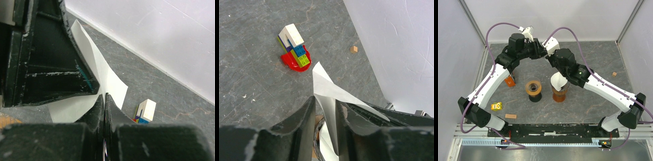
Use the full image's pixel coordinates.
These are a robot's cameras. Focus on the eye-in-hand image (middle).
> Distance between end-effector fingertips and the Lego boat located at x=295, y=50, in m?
0.335 m in a straight line.
